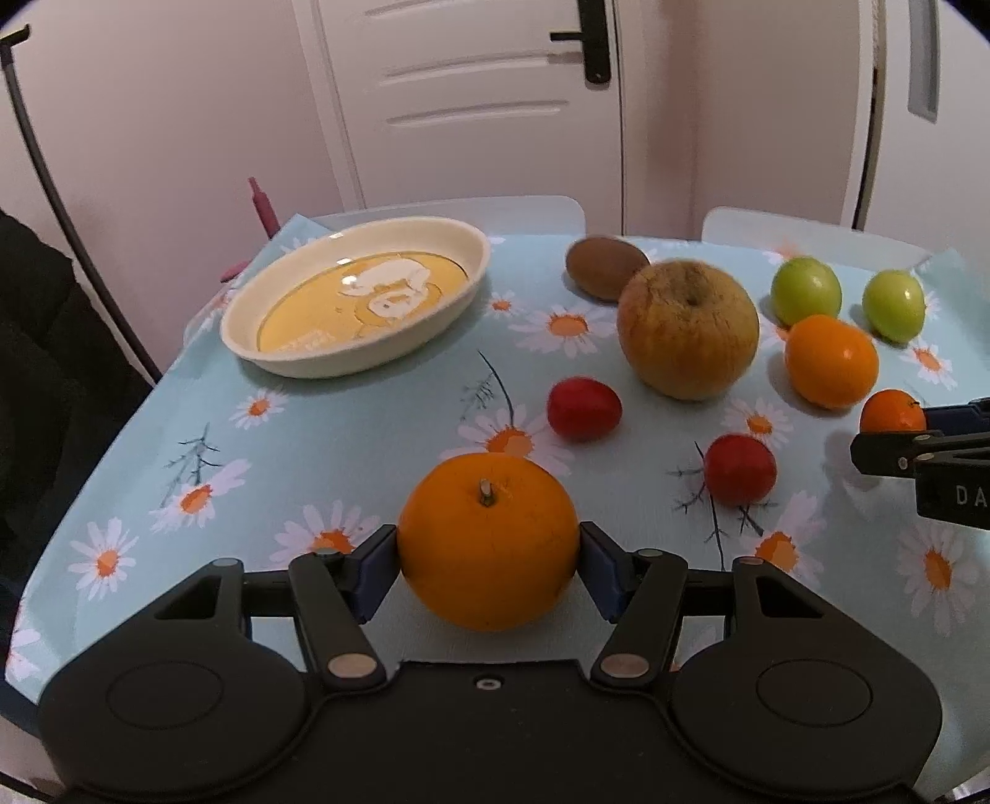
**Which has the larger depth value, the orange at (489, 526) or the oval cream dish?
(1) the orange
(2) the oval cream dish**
2

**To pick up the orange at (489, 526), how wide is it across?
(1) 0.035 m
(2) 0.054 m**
2

